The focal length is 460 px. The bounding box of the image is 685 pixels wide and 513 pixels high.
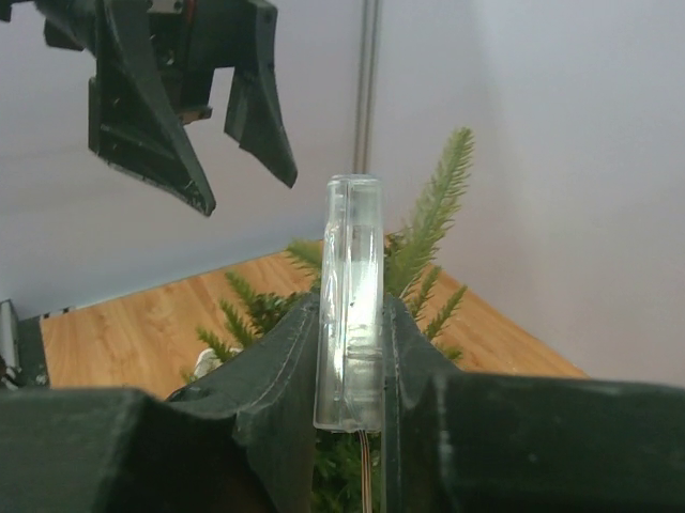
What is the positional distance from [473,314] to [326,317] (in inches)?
30.13

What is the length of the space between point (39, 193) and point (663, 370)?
992mm

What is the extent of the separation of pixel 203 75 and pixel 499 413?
33.4cm

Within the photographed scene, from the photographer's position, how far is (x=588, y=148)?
627 mm

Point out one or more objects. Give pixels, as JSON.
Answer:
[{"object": "clear plastic box", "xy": [350, 305]}]

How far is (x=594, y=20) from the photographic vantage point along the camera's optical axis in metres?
0.577

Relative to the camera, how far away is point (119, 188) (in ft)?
2.736

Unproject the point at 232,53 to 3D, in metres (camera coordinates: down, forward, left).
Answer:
(-0.141, 0.321, 0.076)

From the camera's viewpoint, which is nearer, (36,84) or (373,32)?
(36,84)

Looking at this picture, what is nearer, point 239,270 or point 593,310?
point 593,310

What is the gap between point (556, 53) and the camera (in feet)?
2.071

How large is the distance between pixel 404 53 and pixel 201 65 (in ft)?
2.214

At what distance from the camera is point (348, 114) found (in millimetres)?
1017

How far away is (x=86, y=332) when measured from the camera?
30.14 inches

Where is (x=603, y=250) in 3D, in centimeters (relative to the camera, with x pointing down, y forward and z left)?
(-0.8, 64.7, -38.0)

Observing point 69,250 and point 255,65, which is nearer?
point 255,65

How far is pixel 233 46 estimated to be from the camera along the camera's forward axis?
31.8 cm

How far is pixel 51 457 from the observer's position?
33mm
